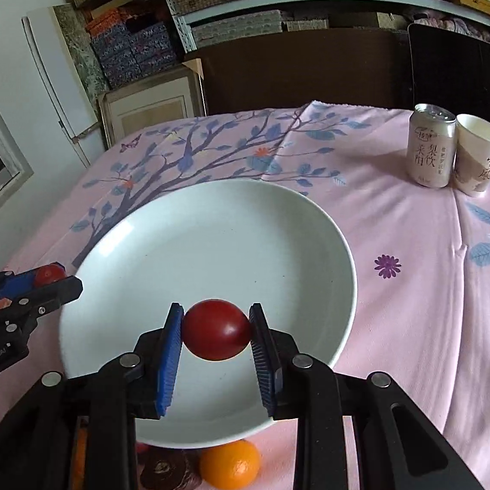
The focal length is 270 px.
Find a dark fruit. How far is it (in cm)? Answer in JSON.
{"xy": [216, 332], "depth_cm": 10.1}
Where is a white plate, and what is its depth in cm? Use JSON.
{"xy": [245, 243], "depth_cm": 25.2}
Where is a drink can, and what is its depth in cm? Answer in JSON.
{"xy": [431, 148], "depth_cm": 20.3}
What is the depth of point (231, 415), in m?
0.138
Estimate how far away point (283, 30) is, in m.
0.774
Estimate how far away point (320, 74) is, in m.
0.799
